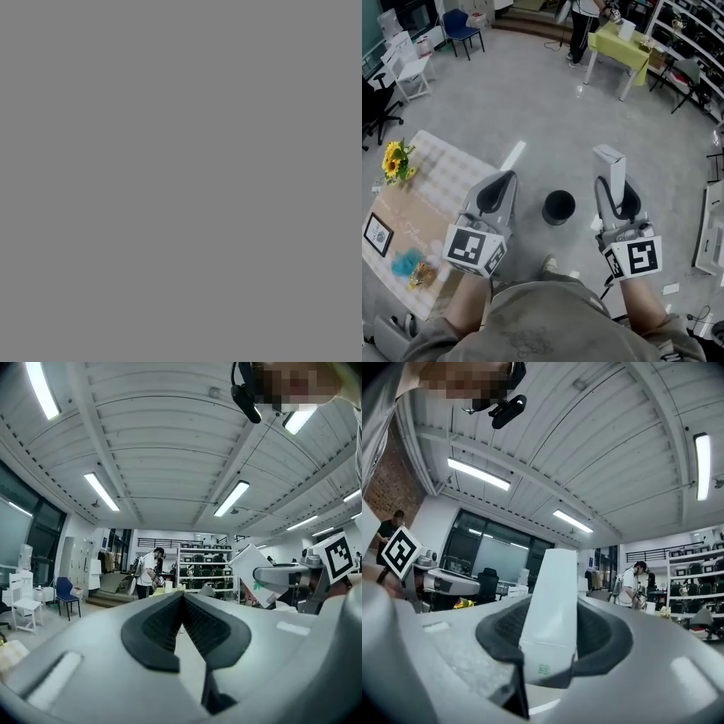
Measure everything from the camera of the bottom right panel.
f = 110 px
Question: please estimate depth for pixel [566, 453]
Answer: Somewhere near 4.2ft.

Question: Work out how far pixel [556, 502] is from the camera's viewpoint.
Answer: 8.1ft.

Question: Depth estimate for pixel [633, 457], please.
Answer: Around 3.1ft.

Question: Tell me the distance from the viewpoint to pixel [512, 476].
Answer: 6.3ft or so.

Question: Give me the depth of pixel [541, 488].
Answer: Its depth is about 6.9ft.

Question: Less than 20ft from the camera: is that where pixel [473, 556] is?
Answer: Yes

Question: Pixel [541, 488] to pixel [556, 502], how far?
Answer: 1.8ft

